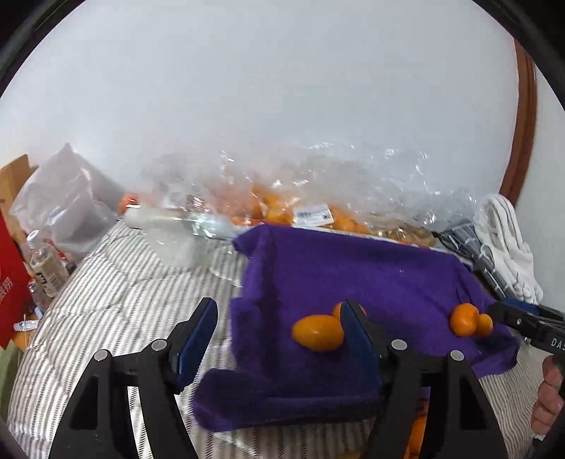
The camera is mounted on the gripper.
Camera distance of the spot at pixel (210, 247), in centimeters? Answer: Approximately 26.7 cm.
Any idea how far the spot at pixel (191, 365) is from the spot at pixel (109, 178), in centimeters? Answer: Approximately 49.4 cm.
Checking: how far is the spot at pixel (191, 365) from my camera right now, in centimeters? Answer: Approximately 6.9 cm.
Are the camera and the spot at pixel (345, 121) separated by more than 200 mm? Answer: Yes.
